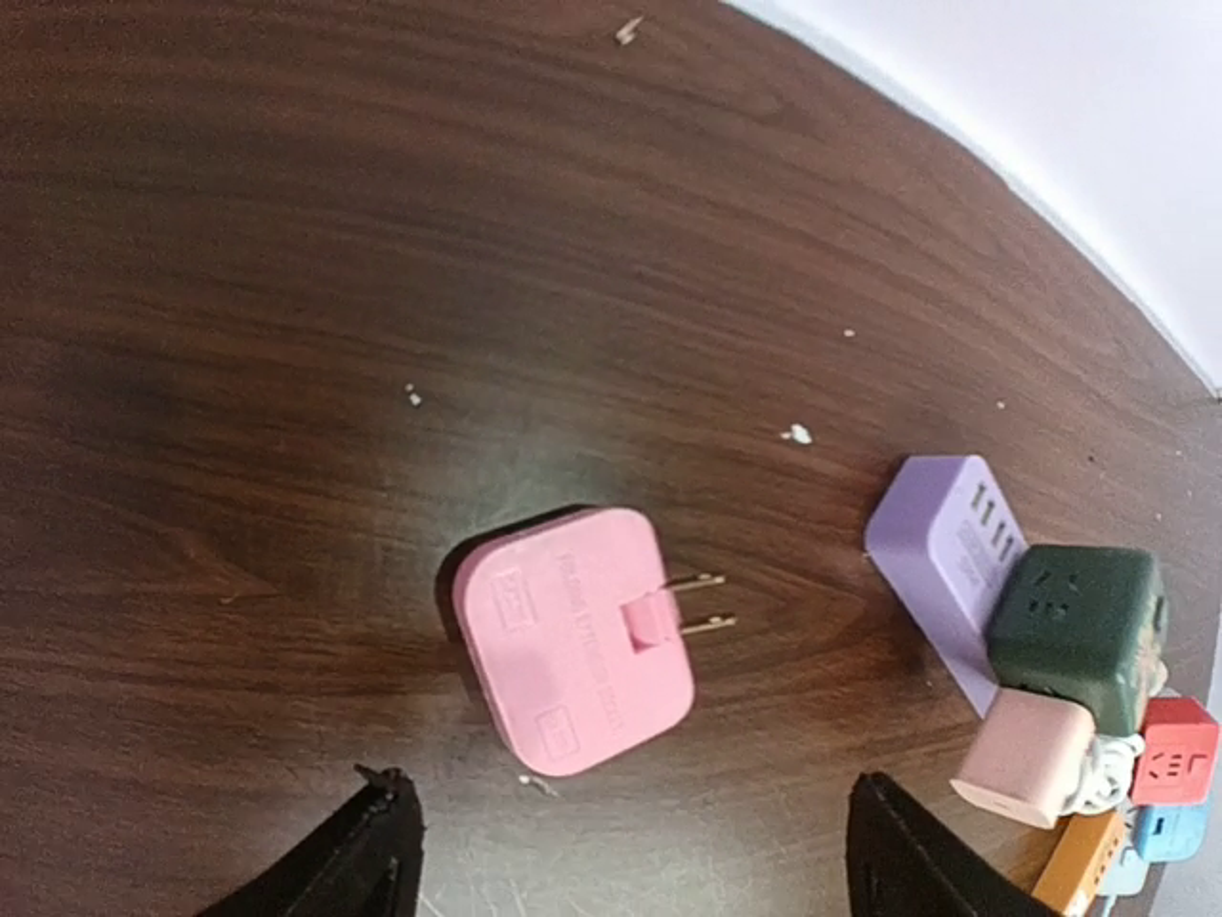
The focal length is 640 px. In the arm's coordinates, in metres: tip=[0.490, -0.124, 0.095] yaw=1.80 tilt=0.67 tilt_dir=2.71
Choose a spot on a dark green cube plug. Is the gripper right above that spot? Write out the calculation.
Dark green cube plug: at (1079, 619)
Where the gripper would land: (518, 709)
Offset right in the picture: about 0.182 m
Offset up in the picture: about 0.013 m
Picture right, in the arm's axes = (cos(yaw), sin(yaw)) = (cos(1.80), sin(1.80)) = (-0.227, 0.974)
Picture up, in the arm's axes = (-sin(yaw), cos(yaw)) = (-0.974, -0.227)
Move = offset right * picture right + offset up * picture up = 0.182 * (-0.227, 0.974) + 0.013 * (-0.974, -0.227) = (-0.054, 0.174) m
New position = tip + move = (0.490, -0.124) + (-0.054, 0.174) = (0.436, 0.050) m
Distance to move = sqrt((-0.054)^2 + 0.174^2) = 0.182 m
Lined up (within 0.02 m)? 0.182 >= 0.02, so no
